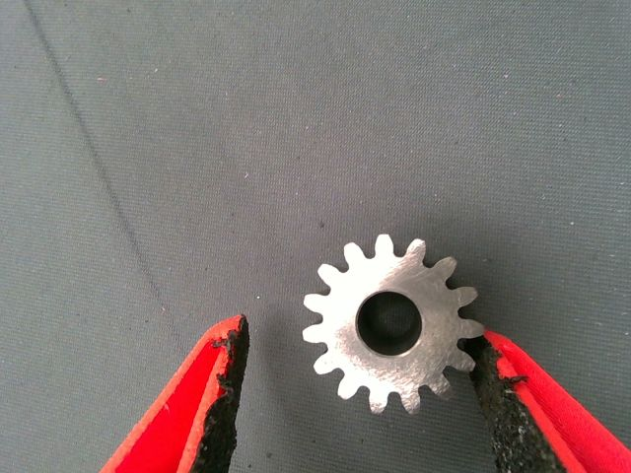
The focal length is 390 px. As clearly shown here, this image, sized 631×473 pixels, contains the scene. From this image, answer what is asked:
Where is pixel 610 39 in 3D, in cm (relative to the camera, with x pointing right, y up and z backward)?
(8.2, 5.7, -10.7)

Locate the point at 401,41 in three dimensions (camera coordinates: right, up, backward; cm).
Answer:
(2.5, 6.2, -11.8)

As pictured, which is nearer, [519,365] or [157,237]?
[519,365]

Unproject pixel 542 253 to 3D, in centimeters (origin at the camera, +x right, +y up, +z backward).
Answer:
(6.2, -0.4, -10.7)

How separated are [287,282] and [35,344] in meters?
0.093

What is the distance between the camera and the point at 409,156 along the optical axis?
0.377ft

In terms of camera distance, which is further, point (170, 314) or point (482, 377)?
point (170, 314)

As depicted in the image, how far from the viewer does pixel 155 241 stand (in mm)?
127

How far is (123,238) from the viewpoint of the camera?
0.424 ft

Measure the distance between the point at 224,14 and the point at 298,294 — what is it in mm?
98

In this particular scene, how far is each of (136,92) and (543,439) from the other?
0.493 feet

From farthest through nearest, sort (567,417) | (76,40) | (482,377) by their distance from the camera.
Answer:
(76,40)
(482,377)
(567,417)

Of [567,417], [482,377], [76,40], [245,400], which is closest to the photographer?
[567,417]

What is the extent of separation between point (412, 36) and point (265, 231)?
0.248ft

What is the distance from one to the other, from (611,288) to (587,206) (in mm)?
23

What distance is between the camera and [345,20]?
0.122 metres

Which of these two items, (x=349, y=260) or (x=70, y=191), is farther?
(x=70, y=191)

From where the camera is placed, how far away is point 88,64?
137 millimetres

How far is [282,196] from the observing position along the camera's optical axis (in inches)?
4.77

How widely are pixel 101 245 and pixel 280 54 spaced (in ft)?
0.290

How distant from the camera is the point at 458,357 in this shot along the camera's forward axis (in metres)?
0.084

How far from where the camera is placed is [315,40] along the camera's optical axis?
0.403 ft

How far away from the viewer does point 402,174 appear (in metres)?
0.115
